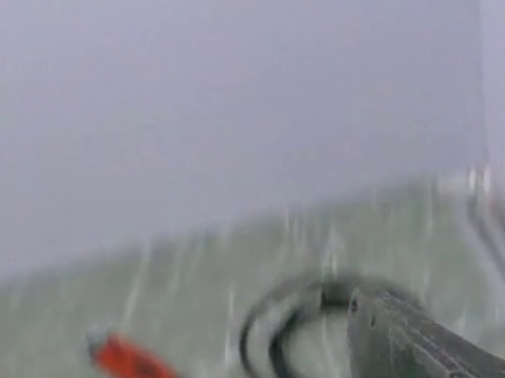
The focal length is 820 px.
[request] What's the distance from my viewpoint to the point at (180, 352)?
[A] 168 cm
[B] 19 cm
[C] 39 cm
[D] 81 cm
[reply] D
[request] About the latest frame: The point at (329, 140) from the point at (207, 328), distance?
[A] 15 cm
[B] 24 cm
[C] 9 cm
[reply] B
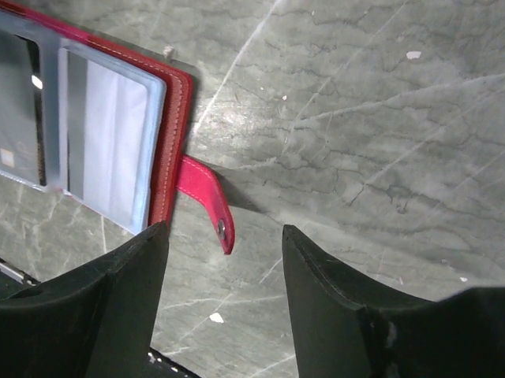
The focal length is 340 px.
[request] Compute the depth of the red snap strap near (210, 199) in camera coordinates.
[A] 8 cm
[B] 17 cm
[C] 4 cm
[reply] B
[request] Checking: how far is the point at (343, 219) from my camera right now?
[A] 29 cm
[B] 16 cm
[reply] B
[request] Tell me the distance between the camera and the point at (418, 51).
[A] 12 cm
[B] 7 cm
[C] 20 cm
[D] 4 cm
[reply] A
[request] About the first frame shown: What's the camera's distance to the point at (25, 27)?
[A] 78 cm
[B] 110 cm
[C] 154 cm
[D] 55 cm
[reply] A
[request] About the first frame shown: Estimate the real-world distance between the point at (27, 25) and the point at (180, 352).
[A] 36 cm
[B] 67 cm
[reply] A
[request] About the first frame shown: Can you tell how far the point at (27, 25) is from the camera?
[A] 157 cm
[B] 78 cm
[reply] B
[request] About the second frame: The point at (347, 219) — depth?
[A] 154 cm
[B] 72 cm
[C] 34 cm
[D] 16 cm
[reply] D
